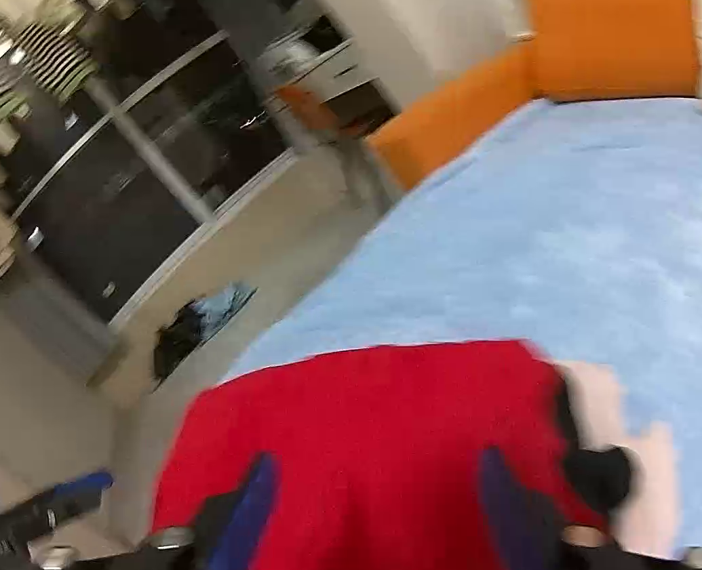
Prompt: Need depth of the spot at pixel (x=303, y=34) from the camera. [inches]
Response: Roughly 64.3 inches from the viewpoint.

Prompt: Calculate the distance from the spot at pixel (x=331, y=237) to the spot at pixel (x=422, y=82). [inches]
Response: Straight line: 44.5 inches.

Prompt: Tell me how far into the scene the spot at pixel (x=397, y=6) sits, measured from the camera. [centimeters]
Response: That's 96.8 centimeters.

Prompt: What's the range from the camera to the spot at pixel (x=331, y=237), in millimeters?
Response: That's 2150 millimeters.

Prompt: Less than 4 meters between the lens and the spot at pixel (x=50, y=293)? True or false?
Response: True

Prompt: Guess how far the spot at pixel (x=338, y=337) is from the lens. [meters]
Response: I'd say 0.605 meters.

